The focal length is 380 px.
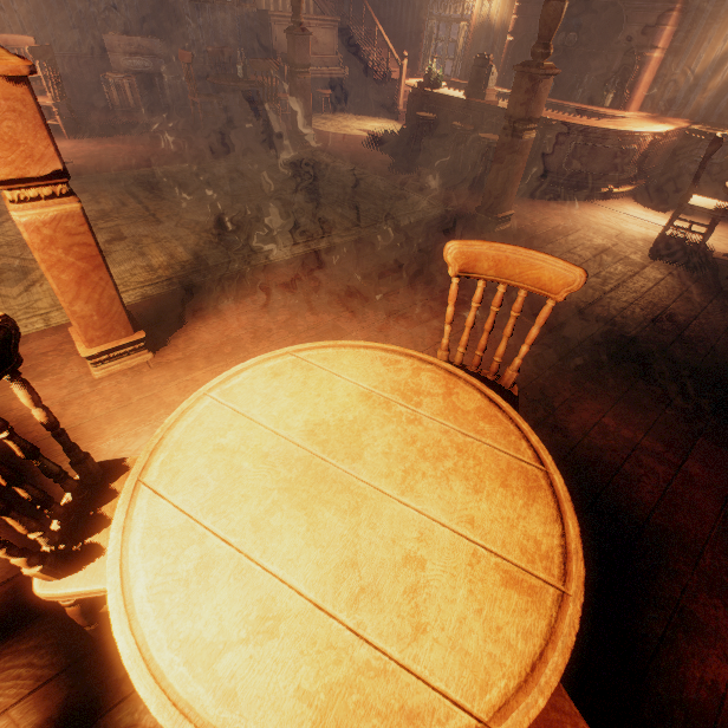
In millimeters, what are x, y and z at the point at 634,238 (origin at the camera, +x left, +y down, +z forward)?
(-3609, -1678, 5016)

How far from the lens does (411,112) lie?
7.73 metres

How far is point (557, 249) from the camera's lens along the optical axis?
15.0ft

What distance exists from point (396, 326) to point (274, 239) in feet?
6.19

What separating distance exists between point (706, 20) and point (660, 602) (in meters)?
8.95

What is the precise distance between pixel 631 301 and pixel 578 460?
2.34m

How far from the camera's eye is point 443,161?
23.6 ft

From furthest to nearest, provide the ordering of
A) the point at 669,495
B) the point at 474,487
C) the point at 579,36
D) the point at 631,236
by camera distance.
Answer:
1. the point at 579,36
2. the point at 631,236
3. the point at 669,495
4. the point at 474,487

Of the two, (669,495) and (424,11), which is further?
(424,11)

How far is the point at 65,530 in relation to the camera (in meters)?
1.32

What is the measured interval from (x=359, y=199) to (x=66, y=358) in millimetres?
3972

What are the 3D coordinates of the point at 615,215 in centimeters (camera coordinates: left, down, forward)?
(-376, -221, 562)

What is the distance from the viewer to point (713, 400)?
278cm

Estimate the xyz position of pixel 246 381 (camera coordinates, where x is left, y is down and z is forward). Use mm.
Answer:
(466, 69, 1507)

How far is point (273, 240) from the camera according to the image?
4.12 meters

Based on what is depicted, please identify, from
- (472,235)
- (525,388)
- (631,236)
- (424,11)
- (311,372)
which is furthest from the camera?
(424,11)

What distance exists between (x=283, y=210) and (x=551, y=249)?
3.33 m

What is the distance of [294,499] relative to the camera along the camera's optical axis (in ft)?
3.78

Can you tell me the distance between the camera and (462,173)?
6.70 metres

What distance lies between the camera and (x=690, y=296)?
3939 mm

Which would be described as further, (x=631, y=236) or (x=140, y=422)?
(x=631, y=236)

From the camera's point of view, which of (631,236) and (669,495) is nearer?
(669,495)

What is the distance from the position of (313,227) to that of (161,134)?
16.5ft
